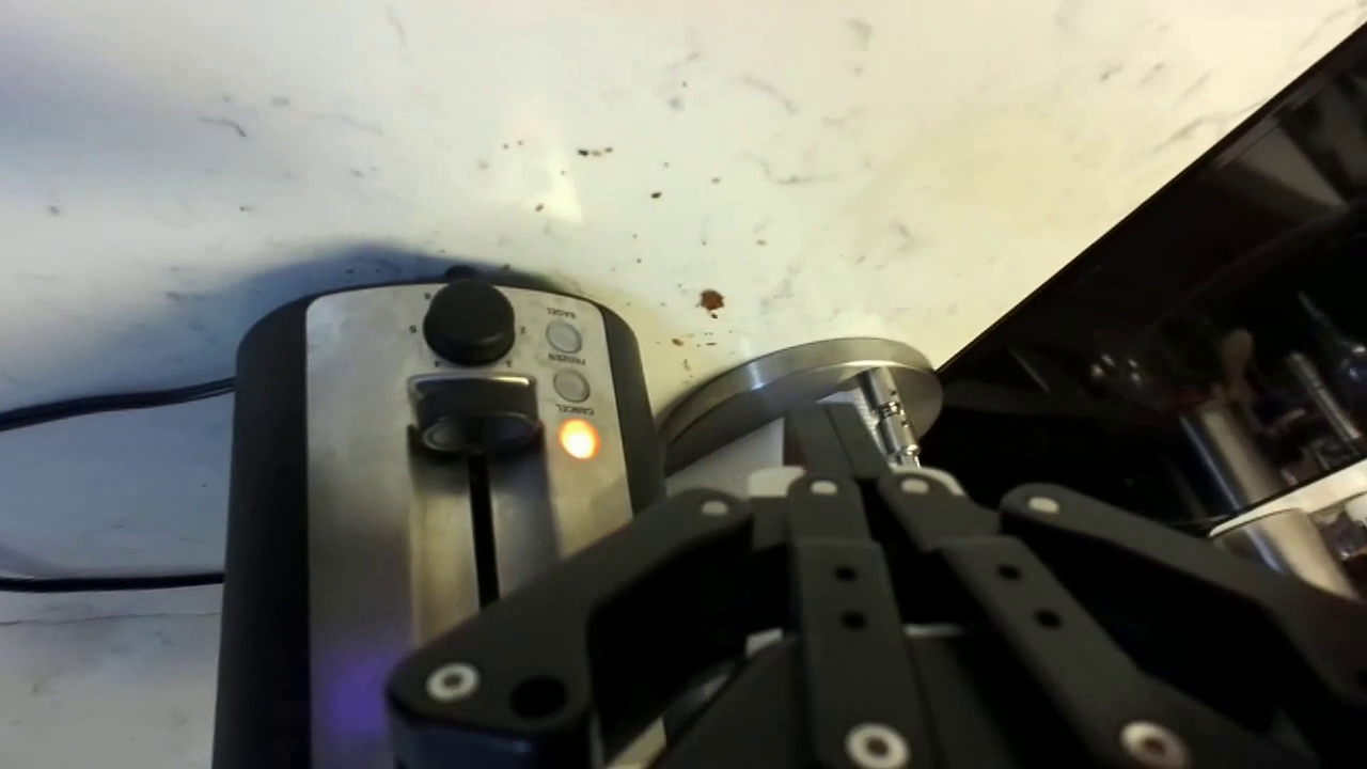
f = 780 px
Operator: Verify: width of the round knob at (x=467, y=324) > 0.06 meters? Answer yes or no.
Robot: No.
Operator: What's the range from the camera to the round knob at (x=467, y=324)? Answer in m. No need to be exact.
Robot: 0.25 meters.
